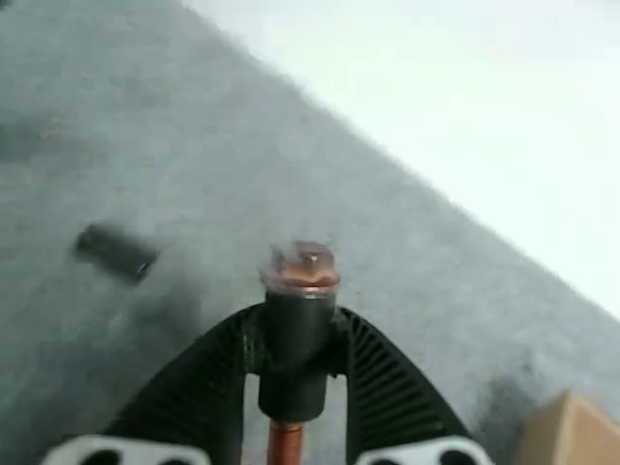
distance between the loose black sleeve located at (114, 252) and the spot at (506, 199) (centimetres): 34.4
further back: the spot at (506, 199) or the loose black sleeve located at (114, 252): spot at (506, 199)
camera range to the spot at (233, 220) (centimetres): 28.1
3D distance between the spot at (133, 67) and the spot at (205, 416) (centimetres): 34.5
the spot at (133, 67) z-depth (centimetres): 35.4
